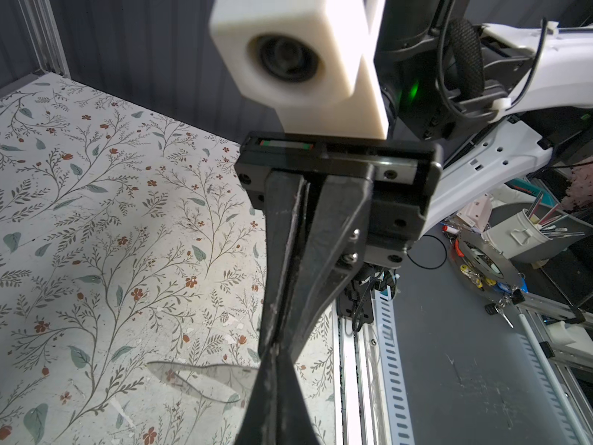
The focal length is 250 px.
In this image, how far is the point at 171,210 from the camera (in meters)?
0.443

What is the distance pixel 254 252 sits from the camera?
1.517 ft

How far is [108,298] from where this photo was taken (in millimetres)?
325

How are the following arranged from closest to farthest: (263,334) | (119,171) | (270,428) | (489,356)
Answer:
1. (270,428)
2. (263,334)
3. (119,171)
4. (489,356)

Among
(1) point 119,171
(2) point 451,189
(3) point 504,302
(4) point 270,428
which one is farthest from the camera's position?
(3) point 504,302

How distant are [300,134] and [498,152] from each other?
34.4 centimetres

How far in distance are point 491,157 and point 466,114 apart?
20.3 centimetres

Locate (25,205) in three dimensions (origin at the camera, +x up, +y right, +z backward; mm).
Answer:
(24, -416, -346)

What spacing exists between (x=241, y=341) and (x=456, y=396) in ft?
1.265

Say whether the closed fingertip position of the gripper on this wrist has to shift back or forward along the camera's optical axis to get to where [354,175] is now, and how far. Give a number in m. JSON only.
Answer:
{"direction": "forward", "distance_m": 0.023}

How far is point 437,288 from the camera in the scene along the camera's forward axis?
60.2cm

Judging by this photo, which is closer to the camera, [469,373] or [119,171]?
[119,171]

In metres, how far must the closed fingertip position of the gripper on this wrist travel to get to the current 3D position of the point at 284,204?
0.064

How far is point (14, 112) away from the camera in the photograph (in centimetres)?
42.6

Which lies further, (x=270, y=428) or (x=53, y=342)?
(x=53, y=342)

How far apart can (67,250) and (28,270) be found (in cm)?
4.7

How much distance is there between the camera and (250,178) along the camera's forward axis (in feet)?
0.458

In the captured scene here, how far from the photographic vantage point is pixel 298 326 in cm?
10.4

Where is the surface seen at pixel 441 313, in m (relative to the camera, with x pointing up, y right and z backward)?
(-0.180, 0.304, -0.561)

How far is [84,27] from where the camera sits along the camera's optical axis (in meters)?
0.509

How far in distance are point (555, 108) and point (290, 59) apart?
37.8cm

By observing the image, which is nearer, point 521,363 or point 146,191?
point 146,191

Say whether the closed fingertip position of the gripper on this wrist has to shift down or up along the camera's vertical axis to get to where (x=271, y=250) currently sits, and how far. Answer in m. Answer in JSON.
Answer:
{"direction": "up", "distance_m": 0.039}

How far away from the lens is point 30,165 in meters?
0.384

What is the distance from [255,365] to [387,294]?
305 mm

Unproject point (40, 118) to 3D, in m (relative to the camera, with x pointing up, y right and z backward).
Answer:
(0.189, -0.499, -0.441)

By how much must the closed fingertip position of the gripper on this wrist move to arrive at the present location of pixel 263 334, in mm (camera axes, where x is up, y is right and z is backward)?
(7, -5, -10)
